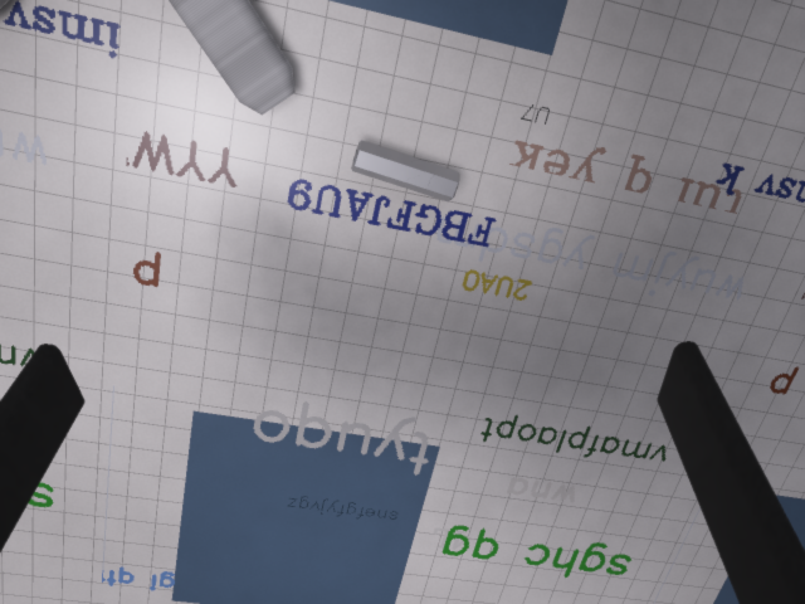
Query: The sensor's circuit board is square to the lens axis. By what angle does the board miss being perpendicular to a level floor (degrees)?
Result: 67 deg
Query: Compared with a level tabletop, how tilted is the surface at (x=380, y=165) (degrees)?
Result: 0 deg
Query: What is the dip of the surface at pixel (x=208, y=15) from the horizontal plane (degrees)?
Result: 0 deg
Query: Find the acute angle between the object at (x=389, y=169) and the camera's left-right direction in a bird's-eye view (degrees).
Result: 19 deg
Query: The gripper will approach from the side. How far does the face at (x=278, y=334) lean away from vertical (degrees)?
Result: 90 deg
